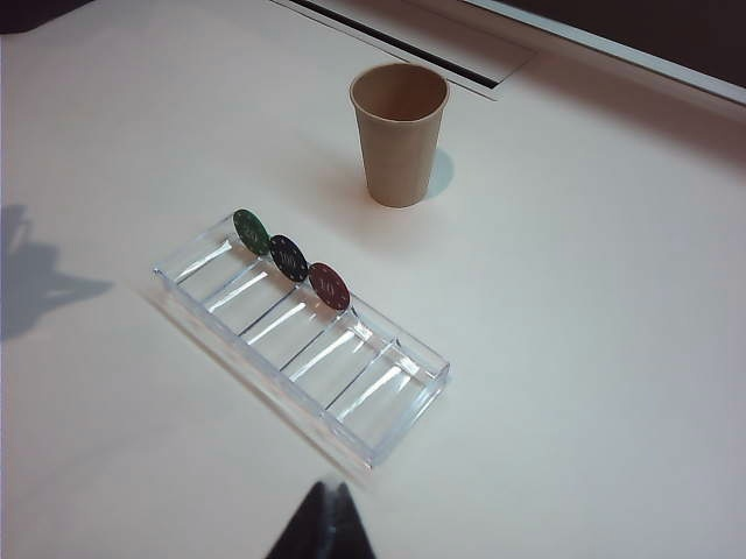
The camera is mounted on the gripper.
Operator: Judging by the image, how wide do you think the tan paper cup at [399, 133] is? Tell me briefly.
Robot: The breadth of the tan paper cup at [399, 133] is about 0.060 metres.
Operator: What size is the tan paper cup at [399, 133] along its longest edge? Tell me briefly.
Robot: The maximum extent of the tan paper cup at [399, 133] is roughly 0.110 metres.
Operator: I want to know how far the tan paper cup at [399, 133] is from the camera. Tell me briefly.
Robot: In camera coordinates, the tan paper cup at [399, 133] has a depth of 0.374 metres.
